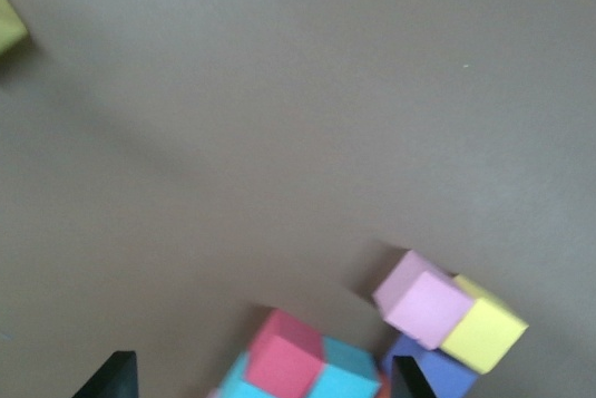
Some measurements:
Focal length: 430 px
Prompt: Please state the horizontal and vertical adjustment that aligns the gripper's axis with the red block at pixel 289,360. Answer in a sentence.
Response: Move 0.7 cm to the right and 10.3 cm down.

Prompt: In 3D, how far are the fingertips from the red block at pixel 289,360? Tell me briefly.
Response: About 27.0 cm.

